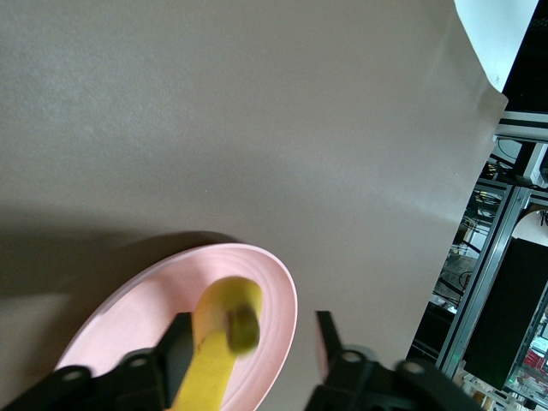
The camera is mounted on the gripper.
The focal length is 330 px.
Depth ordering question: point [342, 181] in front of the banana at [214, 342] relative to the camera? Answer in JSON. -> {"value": false}
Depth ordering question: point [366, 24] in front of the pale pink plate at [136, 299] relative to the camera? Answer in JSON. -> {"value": false}
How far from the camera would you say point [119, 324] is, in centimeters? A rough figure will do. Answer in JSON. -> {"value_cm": 20}
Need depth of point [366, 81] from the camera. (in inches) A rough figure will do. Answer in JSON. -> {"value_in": 12}
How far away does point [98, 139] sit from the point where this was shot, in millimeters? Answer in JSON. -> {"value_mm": 172}
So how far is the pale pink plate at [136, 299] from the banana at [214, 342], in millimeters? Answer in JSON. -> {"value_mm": 60}
